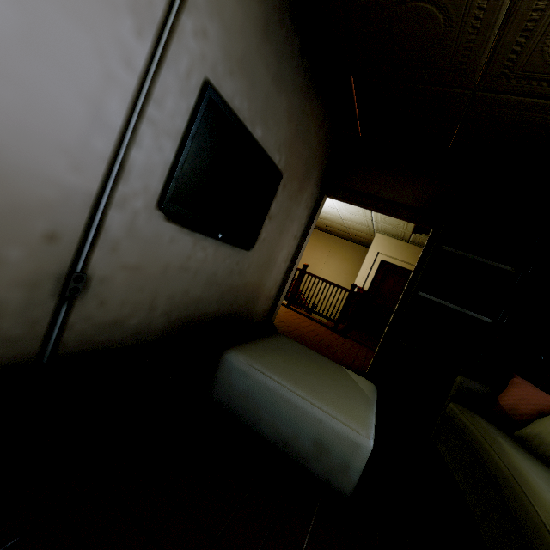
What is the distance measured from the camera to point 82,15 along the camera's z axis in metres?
1.06

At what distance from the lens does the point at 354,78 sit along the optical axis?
257 cm

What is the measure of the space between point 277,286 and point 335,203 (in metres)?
3.87

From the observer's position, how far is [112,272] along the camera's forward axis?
1615 mm

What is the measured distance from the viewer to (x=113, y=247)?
5.12 feet

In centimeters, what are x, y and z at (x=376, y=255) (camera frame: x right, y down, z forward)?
(307, -58, 828)

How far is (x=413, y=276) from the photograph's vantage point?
3541 mm

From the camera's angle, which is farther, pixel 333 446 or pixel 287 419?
pixel 287 419

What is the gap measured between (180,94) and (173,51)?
0.18m

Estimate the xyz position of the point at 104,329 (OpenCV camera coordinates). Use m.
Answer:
(-1.07, 0.34, 1.72)

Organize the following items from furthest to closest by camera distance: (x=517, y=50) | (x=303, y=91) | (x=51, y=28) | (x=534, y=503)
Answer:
(x=303, y=91) → (x=517, y=50) → (x=534, y=503) → (x=51, y=28)

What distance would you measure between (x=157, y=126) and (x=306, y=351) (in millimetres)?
1825

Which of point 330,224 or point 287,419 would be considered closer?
point 287,419

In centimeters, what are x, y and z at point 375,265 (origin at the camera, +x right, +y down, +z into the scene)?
(300, -27, 823)

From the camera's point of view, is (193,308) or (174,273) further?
(193,308)

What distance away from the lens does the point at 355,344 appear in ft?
17.6

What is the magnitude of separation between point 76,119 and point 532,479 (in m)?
2.69

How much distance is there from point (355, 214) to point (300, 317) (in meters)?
3.34

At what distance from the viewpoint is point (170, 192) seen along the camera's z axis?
1.73 meters

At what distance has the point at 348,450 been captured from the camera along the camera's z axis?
4.34 feet

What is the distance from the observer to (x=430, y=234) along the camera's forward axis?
351 centimetres

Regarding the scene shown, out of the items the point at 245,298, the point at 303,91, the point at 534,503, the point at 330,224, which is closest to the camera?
the point at 534,503

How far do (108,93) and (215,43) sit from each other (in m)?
0.76
